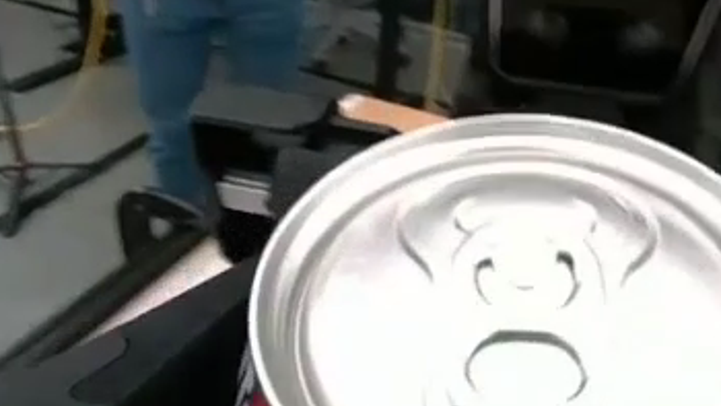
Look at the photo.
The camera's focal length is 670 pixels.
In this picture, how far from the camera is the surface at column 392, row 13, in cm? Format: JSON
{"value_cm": 223.0}
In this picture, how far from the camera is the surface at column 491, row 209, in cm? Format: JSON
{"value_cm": 8.2}
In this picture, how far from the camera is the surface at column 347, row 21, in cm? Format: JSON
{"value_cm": 301.7}
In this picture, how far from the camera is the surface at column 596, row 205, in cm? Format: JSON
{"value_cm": 8.0}
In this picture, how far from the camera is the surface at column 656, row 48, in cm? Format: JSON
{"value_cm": 13.7}
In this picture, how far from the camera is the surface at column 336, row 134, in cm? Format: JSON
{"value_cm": 14.8}
